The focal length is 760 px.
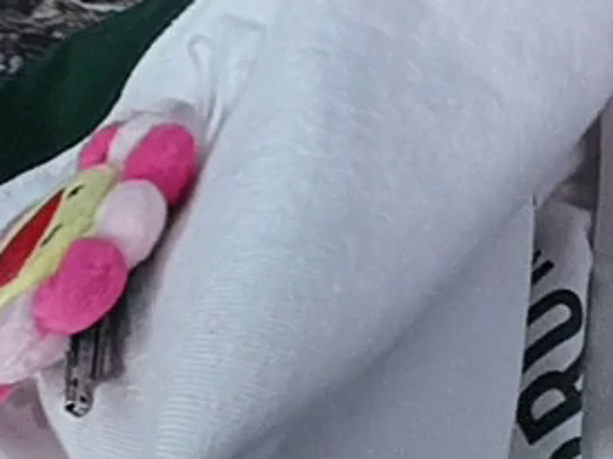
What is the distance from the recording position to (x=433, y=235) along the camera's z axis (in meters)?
0.121

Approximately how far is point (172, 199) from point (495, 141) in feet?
0.189

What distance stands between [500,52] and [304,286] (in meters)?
0.066

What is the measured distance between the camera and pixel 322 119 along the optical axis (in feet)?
0.389

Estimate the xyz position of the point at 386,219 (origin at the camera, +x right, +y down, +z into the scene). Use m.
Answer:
(0.012, -0.001, 0.116)

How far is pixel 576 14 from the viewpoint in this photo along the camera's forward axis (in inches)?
5.81

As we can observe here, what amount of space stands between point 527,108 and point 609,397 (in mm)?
94

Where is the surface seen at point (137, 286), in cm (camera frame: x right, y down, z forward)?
(-2.8, 1.0, 12.5)

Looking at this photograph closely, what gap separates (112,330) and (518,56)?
3.52 inches

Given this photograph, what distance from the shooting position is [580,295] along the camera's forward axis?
0.636 feet

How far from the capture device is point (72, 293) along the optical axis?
117mm

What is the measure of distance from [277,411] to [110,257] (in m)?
0.040

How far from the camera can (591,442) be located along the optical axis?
192 mm

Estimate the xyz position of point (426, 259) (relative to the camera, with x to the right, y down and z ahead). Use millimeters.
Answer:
(19, 5, 120)

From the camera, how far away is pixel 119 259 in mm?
121

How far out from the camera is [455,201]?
12.5 cm

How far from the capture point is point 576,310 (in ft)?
0.634
